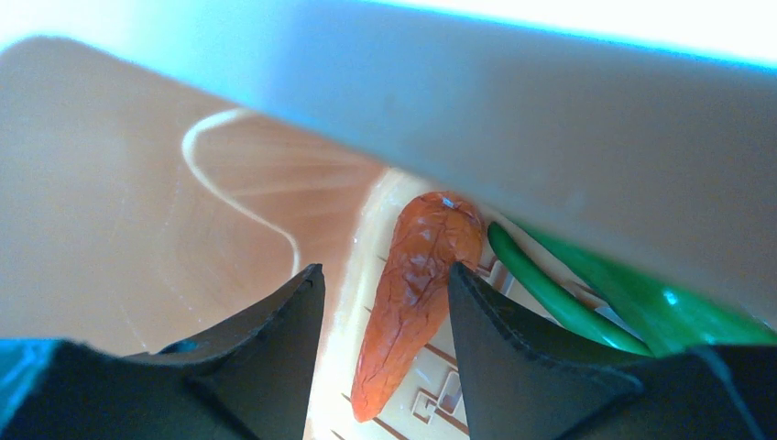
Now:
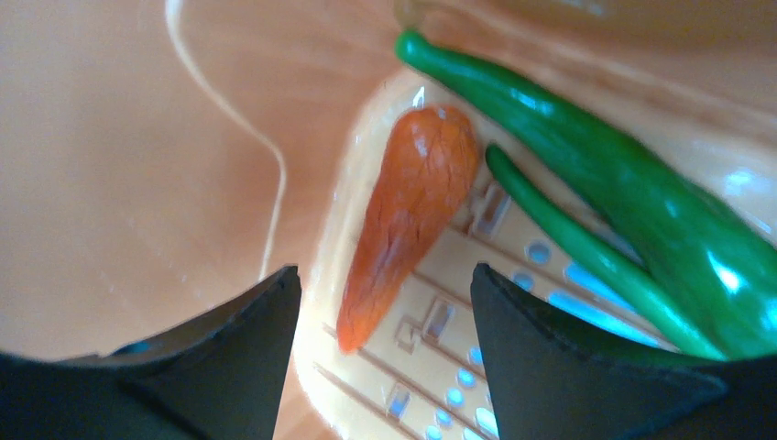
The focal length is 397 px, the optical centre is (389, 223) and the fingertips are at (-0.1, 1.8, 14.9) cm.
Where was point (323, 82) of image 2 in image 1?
[329, 173]
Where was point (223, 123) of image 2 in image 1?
[236, 216]
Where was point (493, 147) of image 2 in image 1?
[494, 224]
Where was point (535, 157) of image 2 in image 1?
[534, 236]
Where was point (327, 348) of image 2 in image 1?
[345, 417]
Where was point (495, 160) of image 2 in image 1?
[495, 236]
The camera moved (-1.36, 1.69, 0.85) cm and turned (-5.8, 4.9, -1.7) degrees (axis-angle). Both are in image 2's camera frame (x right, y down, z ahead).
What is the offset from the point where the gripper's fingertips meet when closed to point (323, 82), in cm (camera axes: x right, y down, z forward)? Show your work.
In image 1: (329, 173)
Lens distortion: small
Without the rotation = (329, 173) rotated by (5.8, -4.9, 1.7) degrees = (294, 128)
Parallax in y = 128 − 82 = 46 px
Pixels from centre = 128 − 223 = -95 px
Depth = (focal length × move down − pixels from centre × move ahead) ÷ parallax = (397 × 1.69 − (-95) × 0.85) ÷ 46 = (670.93 − (-80.75)) ÷ 46 = 751.68 ÷ 46 = 16.3 cm
Right of the camera = (x − centre x) × depth ÷ focal length = (323 − 389) × 16.3 ÷ 397 = -2.7 cm
Down from the camera = (y − centre y) × depth ÷ focal length = (82 − 223) × 16.3 ÷ 397 = -5.8 cm
Offset = (right, down, depth) − fingertips = (-2.7, -5.8, 16.3) − (-0.1, 1.8, 14.9) = (-2.6, -7.6, 1.4) cm
Would the fingertips close on that exact spot? no
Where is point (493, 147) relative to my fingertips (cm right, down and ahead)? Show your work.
In image 1: (494, 224)
Lens distortion: small
Without the rotation = (494, 224) rotated by (5.8, -4.9, 1.7) degrees = (459, 187)
Parallax in y = 187 − 147 = 40 px
Pixels from centre = 187 − 223 = -36 px
Depth = (focal length × move down − pixels from centre × move ahead) ÷ parallax = (397 × 1.69 − (-36) × 0.85) ÷ 40 = (670.93 − (-30.6)) ÷ 40 = 701.53 ÷ 40 = 17.5 cm
Right of the camera = (x − centre x) × depth ÷ focal length = (493 − 389) × 17.5 ÷ 397 = 4.6 cm
Down from the camera = (y − centre y) × depth ÷ focal length = (147 − 223) × 17.5 ÷ 397 = -3.4 cm
Offset = (right, down, depth) − fingertips = (4.6, -3.4, 17.5) − (-0.1, 1.8, 14.9) = (4.7, -5.2, 2.6) cm
Would the fingertips close on that exact spot? no
